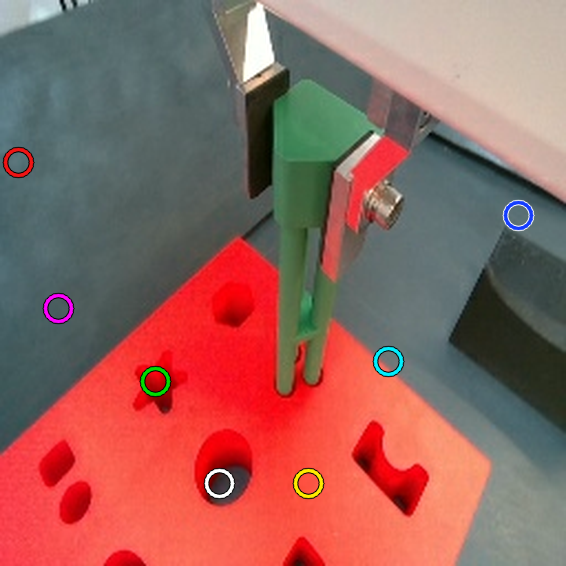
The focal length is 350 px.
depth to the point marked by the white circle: 250 mm
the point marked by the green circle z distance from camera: 257 mm
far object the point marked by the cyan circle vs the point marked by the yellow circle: The point marked by the cyan circle
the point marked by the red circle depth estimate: 270 mm
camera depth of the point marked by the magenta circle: 283 mm
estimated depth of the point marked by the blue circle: 402 mm
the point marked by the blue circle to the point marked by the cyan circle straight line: 235 mm
